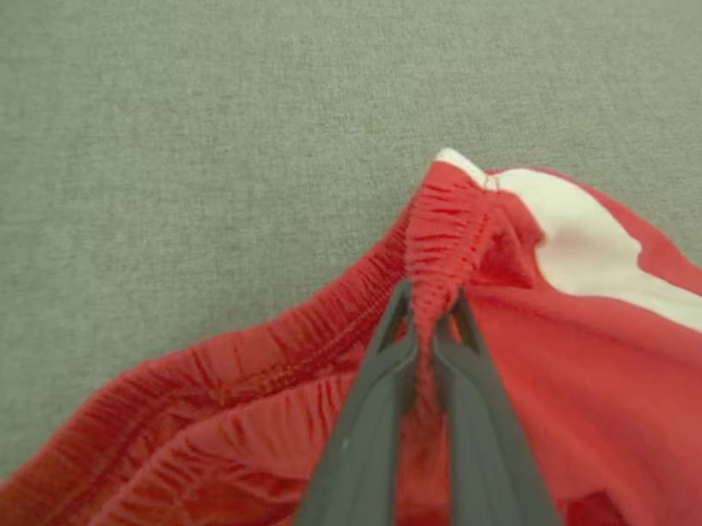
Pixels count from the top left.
Q1. Check: the surface at (x=589, y=35) nearer than 30 cm to camera? Answer yes or no.
A1. Yes

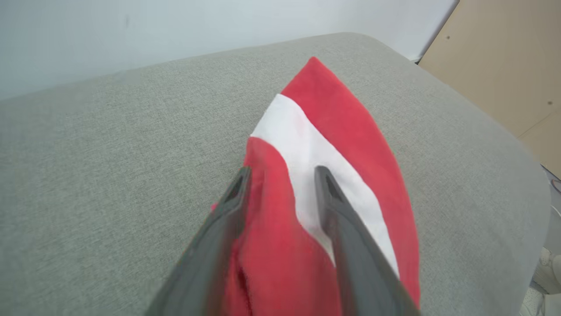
Q2. Check: the surface at (x=488, y=271) nearer than 8.8 cm to camera? Answer yes or no.
A2. No

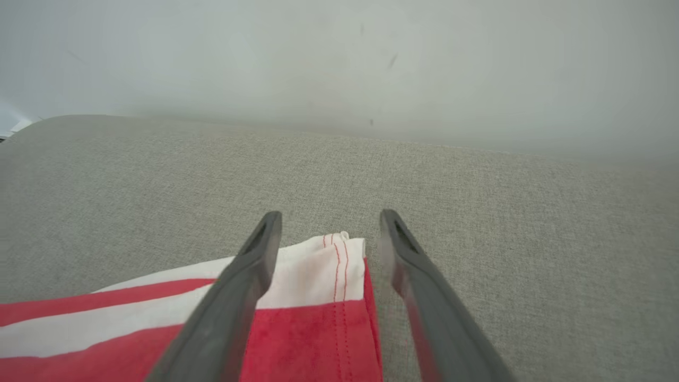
Q3. Check: the pale wall at pixel (x=339, y=58) nearer than 70 cm to camera? Answer yes or no.
A3. Yes

